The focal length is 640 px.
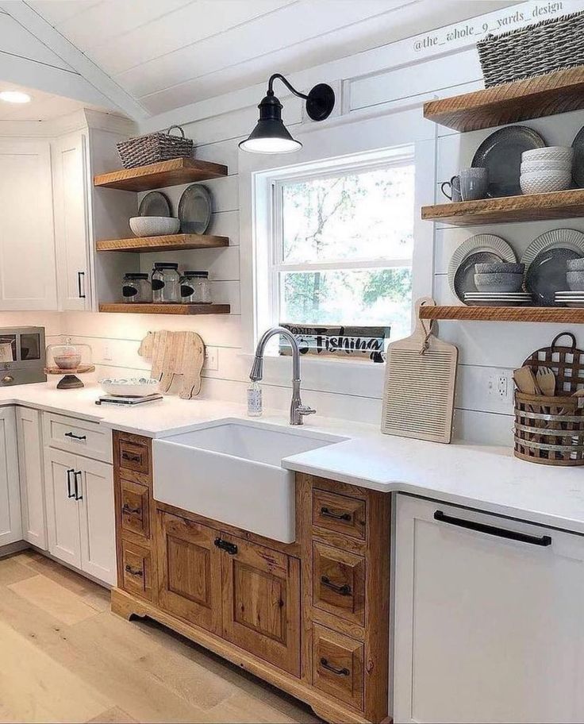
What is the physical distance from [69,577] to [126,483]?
82 centimetres

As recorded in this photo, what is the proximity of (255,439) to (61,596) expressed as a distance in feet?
3.95

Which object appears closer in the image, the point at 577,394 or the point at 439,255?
the point at 577,394

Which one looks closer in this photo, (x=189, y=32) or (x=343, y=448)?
(x=343, y=448)

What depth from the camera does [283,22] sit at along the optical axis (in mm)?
2514

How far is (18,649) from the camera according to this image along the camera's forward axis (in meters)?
2.53

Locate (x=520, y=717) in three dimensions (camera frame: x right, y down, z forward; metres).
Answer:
(0.59, 0.92, 1.65)

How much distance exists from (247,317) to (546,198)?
1559mm

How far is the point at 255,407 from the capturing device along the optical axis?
9.29 ft

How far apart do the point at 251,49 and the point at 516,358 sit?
66.9 inches

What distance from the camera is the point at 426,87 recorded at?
93.0 inches

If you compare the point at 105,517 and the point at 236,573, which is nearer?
the point at 236,573

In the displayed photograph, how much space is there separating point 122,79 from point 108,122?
11.0 inches

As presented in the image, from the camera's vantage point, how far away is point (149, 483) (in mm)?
2598

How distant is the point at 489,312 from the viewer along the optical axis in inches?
79.2

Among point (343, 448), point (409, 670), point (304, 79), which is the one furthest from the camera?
point (304, 79)

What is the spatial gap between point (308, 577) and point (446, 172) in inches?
59.6

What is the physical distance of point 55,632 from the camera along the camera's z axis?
8.71 ft

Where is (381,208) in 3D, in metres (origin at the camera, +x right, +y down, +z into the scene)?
(0.38, -0.65, 2.68)

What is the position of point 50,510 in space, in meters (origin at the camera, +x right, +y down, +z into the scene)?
(-1.21, 0.75, 3.19)

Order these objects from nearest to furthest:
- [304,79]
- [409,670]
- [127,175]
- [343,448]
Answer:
[409,670] < [343,448] < [304,79] < [127,175]

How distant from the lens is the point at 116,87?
3.28 metres

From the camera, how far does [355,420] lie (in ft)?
8.84
